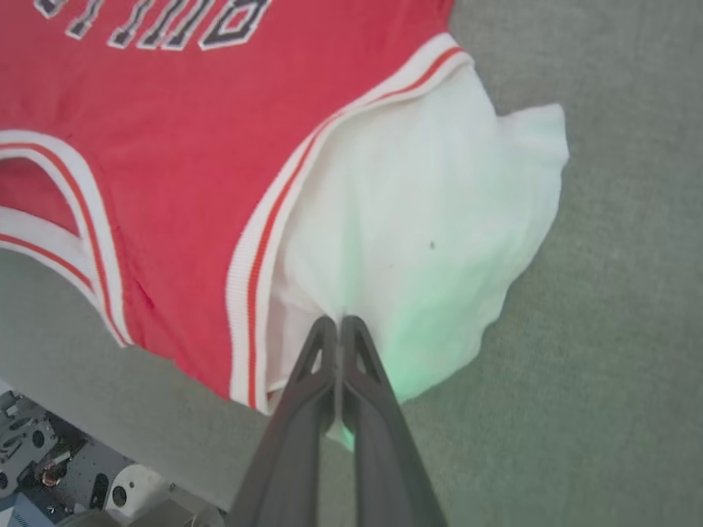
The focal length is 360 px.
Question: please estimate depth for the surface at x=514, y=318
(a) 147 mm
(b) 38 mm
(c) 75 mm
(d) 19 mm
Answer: a

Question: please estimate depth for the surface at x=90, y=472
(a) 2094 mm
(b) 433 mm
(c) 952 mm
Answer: b

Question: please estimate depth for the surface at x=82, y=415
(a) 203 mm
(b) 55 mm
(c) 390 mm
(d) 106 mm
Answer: a

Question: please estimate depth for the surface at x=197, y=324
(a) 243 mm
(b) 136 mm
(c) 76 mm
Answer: b

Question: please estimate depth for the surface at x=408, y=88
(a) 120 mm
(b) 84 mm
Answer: a

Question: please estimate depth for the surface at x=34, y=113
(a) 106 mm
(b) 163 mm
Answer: b

